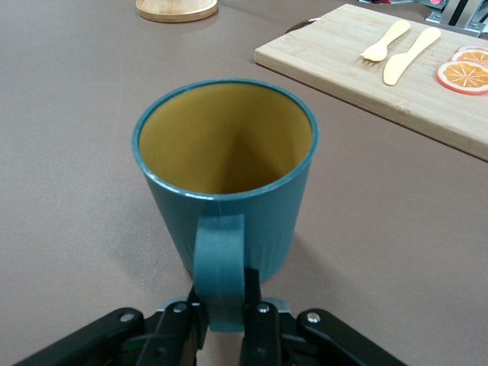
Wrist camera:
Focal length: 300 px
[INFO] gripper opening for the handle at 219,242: 0.02 meters.
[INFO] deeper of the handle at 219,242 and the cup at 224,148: The cup.
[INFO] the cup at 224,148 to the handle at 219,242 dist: 0.08 meters.
